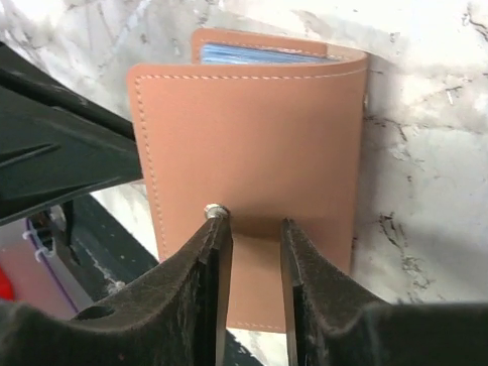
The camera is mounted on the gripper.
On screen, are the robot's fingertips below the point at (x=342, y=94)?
Yes.
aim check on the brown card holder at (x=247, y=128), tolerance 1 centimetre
No.
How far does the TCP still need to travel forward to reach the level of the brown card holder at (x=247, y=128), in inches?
Approximately 0.6 inches.
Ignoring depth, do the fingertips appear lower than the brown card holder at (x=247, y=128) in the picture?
Yes.
